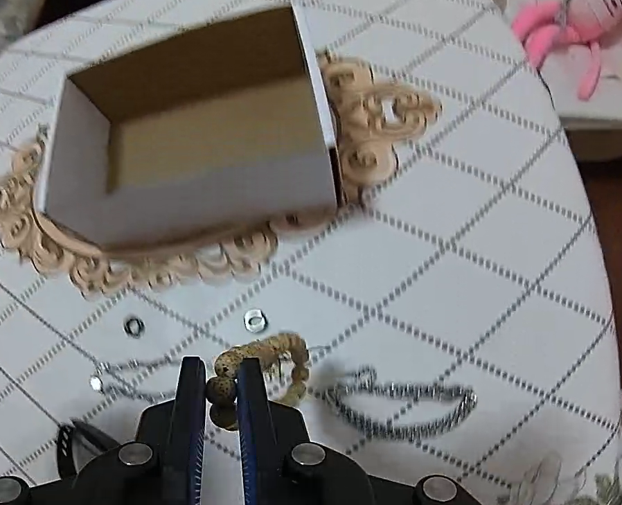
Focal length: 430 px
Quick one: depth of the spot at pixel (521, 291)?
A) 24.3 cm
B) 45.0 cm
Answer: A)
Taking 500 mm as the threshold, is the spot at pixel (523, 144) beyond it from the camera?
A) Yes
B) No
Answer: B)
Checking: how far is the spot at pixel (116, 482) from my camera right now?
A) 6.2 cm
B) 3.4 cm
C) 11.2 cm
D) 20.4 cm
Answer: A)
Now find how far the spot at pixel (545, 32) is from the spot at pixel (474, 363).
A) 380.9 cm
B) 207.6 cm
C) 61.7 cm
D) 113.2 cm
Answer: C)
